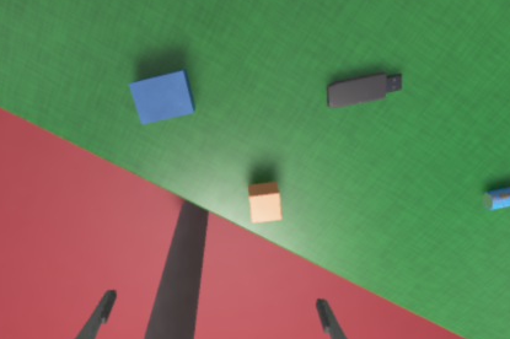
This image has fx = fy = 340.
gap fingertips the cube near (264, 202): 12.0 cm.
tool tip to the plug near (361, 89) along axis: 13.3 cm.
depth at the block near (162, 96): 23.2 cm.
gripper-frame offset to the point at (148, 125): Left: 5.5 cm, up: 4.1 cm and forward: 14.0 cm.
forward gap from the jaw tips along the gripper's pointing direction to the battery near (508, 197): 12.3 cm.
TCP to the point at (400, 179) along tool axis: 13.7 cm.
the block near (162, 96) alignment move from the gripper's centerline: Left: 3.9 cm and up: 6.6 cm.
